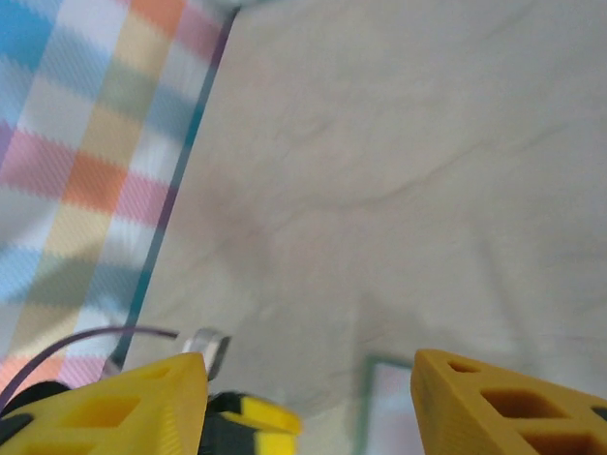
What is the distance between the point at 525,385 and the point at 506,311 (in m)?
0.281

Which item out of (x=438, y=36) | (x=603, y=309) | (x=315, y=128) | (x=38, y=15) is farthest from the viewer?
(x=38, y=15)

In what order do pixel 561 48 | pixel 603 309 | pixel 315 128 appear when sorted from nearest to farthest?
pixel 603 309 → pixel 561 48 → pixel 315 128

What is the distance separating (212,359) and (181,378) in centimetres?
28.9

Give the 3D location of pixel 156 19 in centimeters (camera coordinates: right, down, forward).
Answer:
(-27.3, -38.6, 70.0)

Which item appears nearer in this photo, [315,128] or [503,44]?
[503,44]

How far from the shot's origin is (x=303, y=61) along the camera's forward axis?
1.886 ft

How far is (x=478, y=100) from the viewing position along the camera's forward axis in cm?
38.2

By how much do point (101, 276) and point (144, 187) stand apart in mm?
184

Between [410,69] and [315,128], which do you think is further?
[315,128]

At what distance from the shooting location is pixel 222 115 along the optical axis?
26.58 inches

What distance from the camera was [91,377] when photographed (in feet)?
2.322

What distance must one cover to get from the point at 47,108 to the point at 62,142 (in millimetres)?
54

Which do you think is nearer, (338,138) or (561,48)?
(561,48)

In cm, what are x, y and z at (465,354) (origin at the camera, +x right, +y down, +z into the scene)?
(14.0, 11.0, 32.8)

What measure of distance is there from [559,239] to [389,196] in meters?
0.164

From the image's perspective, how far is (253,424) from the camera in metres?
0.307

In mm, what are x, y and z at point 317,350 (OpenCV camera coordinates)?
(15, 137, 422)

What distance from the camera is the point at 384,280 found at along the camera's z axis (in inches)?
15.48

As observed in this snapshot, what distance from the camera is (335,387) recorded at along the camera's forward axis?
39.5cm

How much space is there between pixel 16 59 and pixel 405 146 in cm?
57.8

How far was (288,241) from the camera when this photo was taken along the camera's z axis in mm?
492

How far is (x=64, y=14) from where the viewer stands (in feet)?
1.950
